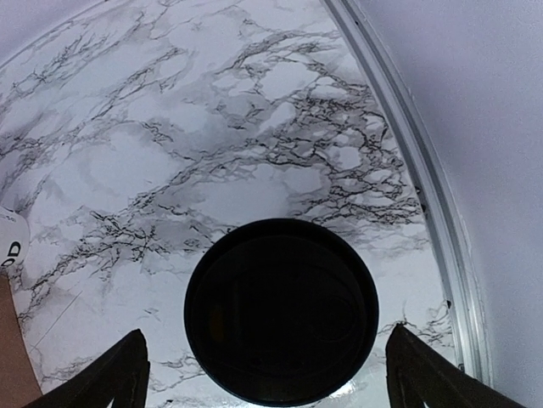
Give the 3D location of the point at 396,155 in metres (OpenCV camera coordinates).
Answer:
(0.120, -0.042, 0.245)

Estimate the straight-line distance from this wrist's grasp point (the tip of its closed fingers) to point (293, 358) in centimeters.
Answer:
2.2

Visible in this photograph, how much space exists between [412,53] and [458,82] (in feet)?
0.220

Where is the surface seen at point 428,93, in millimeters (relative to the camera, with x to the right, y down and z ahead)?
(163, -106, 246)

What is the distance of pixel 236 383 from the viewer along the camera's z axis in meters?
0.113

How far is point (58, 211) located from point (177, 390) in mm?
221

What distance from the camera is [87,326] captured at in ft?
0.775

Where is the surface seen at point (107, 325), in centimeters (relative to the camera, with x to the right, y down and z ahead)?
(-15.0, 11.8, 23.5)

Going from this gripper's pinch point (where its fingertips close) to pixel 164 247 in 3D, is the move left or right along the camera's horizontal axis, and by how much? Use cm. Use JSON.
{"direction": "left", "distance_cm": 8.9}

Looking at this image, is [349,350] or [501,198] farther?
[501,198]

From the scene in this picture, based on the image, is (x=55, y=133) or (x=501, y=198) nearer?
(x=501, y=198)

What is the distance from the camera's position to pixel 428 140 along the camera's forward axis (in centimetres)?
25.8

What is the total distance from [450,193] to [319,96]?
0.526ft

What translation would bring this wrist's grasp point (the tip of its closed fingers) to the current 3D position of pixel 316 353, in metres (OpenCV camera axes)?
(0.020, 0.010, 0.014)

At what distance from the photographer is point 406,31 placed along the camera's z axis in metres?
0.245

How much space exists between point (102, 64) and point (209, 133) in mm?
189

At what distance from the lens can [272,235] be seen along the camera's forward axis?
0.121 metres

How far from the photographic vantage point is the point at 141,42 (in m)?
0.300

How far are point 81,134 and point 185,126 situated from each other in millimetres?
130

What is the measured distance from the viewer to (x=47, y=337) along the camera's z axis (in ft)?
0.777

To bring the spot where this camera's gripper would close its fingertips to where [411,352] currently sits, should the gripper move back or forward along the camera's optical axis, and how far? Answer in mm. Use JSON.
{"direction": "back", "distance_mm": 18}

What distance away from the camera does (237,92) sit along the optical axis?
0.270 meters

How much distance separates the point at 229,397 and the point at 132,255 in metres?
0.154

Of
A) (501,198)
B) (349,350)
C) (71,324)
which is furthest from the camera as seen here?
(71,324)

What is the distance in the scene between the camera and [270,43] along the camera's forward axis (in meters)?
0.280

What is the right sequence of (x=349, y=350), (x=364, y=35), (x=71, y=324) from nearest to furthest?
(x=349, y=350), (x=71, y=324), (x=364, y=35)
